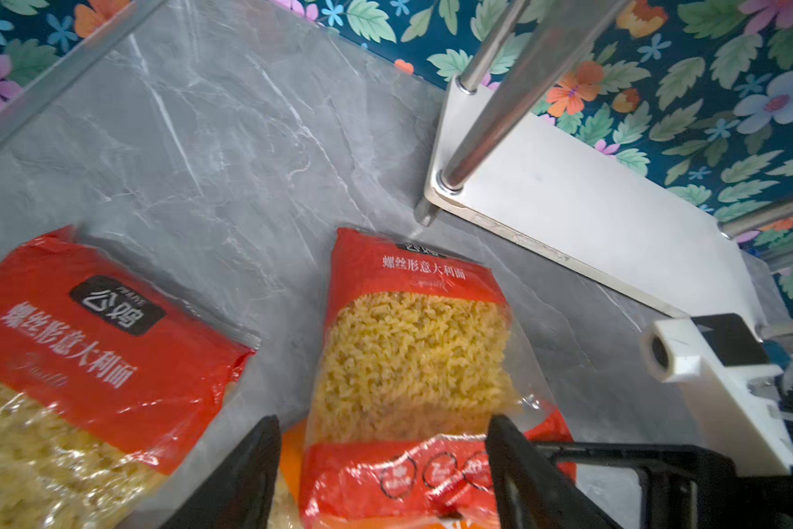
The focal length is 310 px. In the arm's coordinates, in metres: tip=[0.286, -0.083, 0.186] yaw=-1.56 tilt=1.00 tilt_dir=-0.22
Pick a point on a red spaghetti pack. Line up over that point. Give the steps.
Red spaghetti pack: at (100, 374)
Going straight down, the gripper lands at: (328, 437)
Offset right in the image ~ -0.129 m
Offset up in the image ~ 0.031 m
Image right, in the arm's axes = (cos(yaw), sin(yaw)) = (cos(-1.56), sin(-1.56)) = (0.011, -1.000)
Image up, in the arm's axes = (-sin(yaw), cos(yaw)) = (1.000, 0.011)
Move = offset right * image right + offset up * image up = -0.129 * (0.011, -1.000) + 0.031 * (1.000, 0.011) = (0.030, 0.129) m
Goal = tip + move = (0.286, -0.083) + (0.030, 0.129) = (0.316, 0.046) m
Length of the move = sqrt(0.030**2 + 0.129**2) = 0.132 m
Lined up before the move (within 0.02 m)? 0.132 >= 0.02, so no
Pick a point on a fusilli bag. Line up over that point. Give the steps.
Fusilli bag: at (427, 349)
Going straight down, the gripper lands at: (328, 437)
Offset right in the image ~ 0.062 m
Offset up in the image ~ 0.048 m
Image right, in the arm's axes = (cos(yaw), sin(yaw)) = (cos(-1.56), sin(-1.56)) = (0.011, -1.000)
Image up, in the arm's axes = (-sin(yaw), cos(yaw)) = (1.000, 0.011)
Move = offset right * image right + offset up * image up = 0.062 * (0.011, -1.000) + 0.048 * (1.000, 0.011) = (0.049, -0.061) m
Goal = tip + move = (0.286, -0.083) + (0.049, -0.061) = (0.335, -0.144) m
Length of the move = sqrt(0.049**2 + (-0.061)**2) = 0.078 m
Lined up before the move (within 0.02 m)? 0.078 >= 0.02, so no
